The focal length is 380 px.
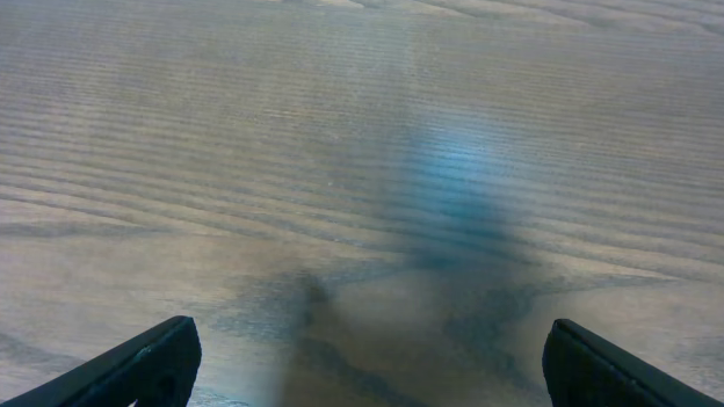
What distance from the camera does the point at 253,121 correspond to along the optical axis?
0.22 meters

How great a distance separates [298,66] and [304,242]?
119 mm

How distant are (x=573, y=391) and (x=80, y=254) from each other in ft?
0.70

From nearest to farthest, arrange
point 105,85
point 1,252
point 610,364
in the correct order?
1. point 610,364
2. point 1,252
3. point 105,85

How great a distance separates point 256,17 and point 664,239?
0.28 m

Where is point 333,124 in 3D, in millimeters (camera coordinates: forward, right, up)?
(220, -16, 46)

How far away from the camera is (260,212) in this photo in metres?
0.20

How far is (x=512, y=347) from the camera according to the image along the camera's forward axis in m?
0.17

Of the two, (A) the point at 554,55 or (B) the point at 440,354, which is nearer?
(B) the point at 440,354

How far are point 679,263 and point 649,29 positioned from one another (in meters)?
0.17

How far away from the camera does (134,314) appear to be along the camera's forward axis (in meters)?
0.17

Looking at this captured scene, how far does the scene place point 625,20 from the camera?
0.26 metres

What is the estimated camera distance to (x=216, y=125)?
21.9 centimetres

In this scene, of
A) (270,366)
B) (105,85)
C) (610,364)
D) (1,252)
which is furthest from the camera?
(105,85)

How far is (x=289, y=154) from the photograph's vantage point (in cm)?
21.1

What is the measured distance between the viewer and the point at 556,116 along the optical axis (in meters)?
0.22

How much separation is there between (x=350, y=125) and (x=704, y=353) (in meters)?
0.20

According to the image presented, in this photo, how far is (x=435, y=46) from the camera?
248 millimetres

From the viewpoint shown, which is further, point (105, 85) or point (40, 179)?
point (105, 85)

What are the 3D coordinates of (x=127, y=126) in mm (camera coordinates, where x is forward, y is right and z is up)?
(220, -137, 45)

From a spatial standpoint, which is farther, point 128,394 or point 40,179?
point 40,179

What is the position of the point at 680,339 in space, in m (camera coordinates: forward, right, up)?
(0.167, 0.145, -0.062)

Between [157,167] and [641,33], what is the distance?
32.4cm
